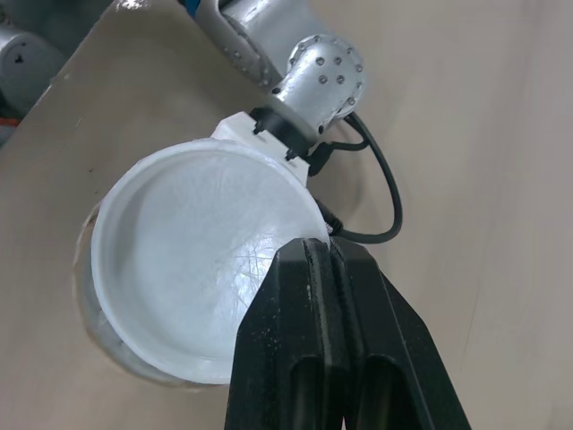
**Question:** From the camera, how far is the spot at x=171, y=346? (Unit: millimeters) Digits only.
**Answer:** 101

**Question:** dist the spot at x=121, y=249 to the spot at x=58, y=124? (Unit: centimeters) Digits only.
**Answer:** 17.9

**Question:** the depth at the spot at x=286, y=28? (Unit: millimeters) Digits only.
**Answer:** 215

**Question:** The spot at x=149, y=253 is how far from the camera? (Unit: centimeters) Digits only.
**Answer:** 10.3

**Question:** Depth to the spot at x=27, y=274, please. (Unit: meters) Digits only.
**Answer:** 0.205

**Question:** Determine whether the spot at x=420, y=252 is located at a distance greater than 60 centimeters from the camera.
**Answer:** no

